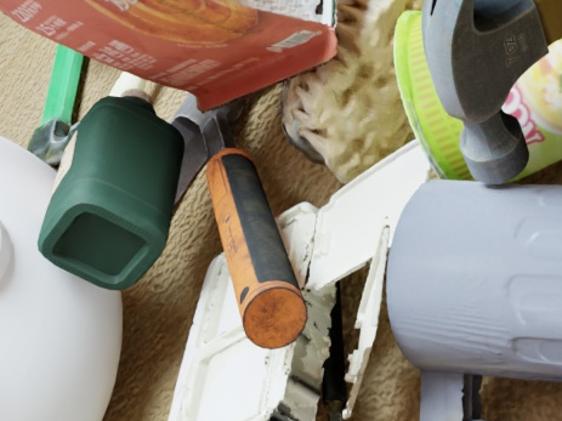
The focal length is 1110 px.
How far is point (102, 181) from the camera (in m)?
0.61
